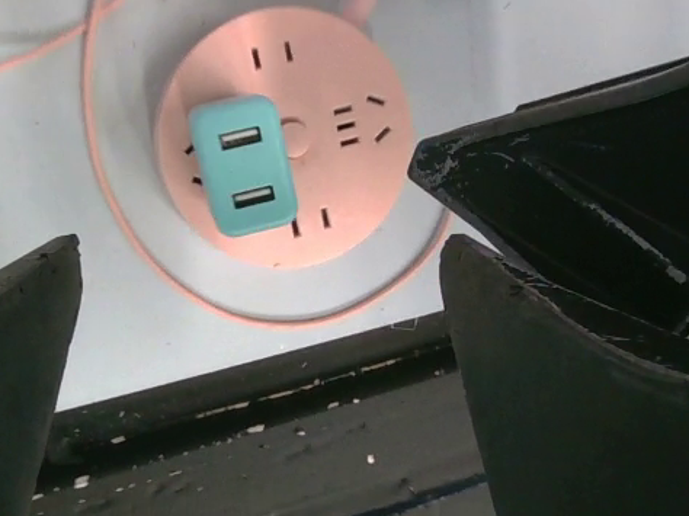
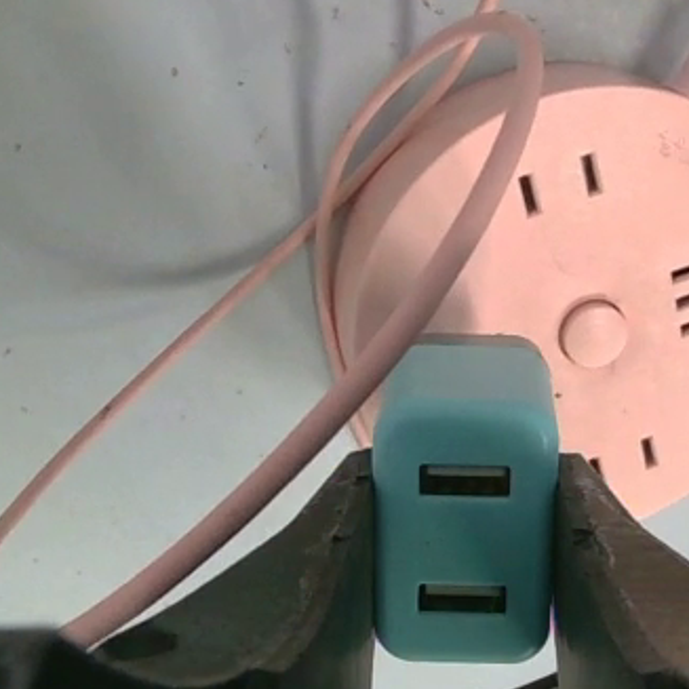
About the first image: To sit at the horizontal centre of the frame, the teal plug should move right.
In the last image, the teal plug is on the right.
